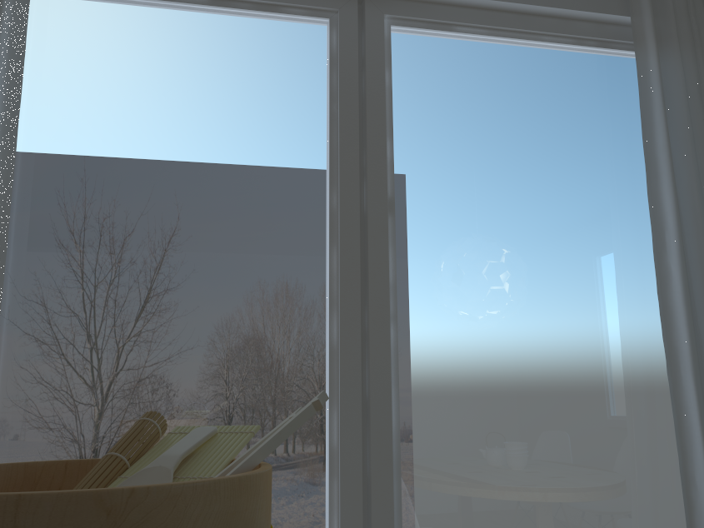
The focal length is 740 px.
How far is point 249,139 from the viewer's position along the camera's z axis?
227cm

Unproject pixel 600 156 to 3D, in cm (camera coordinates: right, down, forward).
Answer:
(87, -37, 252)

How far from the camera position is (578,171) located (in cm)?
249

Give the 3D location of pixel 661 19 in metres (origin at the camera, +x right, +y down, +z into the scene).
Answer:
(1.10, -0.87, 2.52)

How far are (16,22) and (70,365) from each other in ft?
3.18

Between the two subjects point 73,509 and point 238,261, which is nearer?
point 73,509

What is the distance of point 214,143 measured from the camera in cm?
224

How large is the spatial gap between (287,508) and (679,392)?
1.22 metres

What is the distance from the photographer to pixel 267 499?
726mm

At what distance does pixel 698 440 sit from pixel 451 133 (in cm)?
121

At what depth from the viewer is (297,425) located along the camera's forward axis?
85cm

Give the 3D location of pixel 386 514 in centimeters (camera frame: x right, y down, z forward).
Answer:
(10, 69, 212)

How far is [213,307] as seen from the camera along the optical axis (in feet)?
7.07

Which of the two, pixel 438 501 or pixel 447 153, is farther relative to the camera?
pixel 447 153

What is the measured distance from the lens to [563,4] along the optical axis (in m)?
2.49

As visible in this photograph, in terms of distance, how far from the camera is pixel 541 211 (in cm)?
243

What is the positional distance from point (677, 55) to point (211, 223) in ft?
5.50

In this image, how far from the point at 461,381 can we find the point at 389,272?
0.40 m

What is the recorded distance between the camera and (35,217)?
2.10 m

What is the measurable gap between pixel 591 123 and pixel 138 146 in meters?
1.52

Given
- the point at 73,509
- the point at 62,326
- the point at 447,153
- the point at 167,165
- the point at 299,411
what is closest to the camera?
the point at 73,509

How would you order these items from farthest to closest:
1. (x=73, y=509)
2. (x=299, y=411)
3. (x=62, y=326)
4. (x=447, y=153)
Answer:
1. (x=447, y=153)
2. (x=62, y=326)
3. (x=299, y=411)
4. (x=73, y=509)
